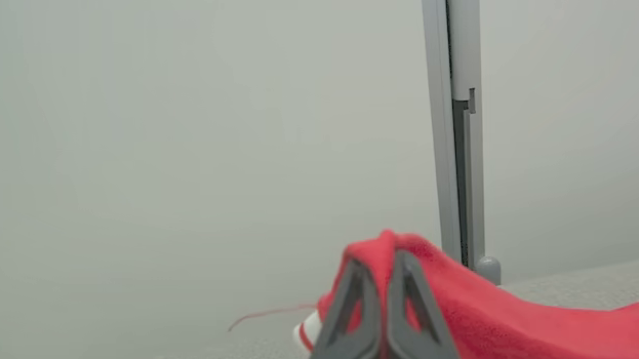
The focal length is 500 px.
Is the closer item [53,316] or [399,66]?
[399,66]

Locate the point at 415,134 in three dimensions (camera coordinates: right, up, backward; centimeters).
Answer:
(13.3, 6.2, -69.3)

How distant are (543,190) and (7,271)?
2.512 feet

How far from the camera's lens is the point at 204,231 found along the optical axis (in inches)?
28.20

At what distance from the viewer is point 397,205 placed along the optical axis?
719 mm

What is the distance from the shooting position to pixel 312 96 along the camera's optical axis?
0.674 metres

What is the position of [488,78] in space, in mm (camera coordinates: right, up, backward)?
(233, 141, -682)

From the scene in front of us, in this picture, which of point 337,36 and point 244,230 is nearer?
point 337,36

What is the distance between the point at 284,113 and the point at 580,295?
428 millimetres

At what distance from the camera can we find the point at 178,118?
0.675 m

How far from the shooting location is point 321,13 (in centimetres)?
64.7

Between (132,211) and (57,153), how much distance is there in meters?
0.111

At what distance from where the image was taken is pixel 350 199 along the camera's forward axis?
71.3 cm

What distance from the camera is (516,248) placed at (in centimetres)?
76.1

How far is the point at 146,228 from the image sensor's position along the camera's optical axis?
712 mm

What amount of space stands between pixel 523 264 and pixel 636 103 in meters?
0.297

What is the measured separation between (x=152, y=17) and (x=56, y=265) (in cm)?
35.3

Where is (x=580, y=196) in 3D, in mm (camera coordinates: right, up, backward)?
(405, -24, -735)

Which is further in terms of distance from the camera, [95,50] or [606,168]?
[606,168]

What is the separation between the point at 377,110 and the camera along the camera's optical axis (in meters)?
0.681

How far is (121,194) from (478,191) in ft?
1.626
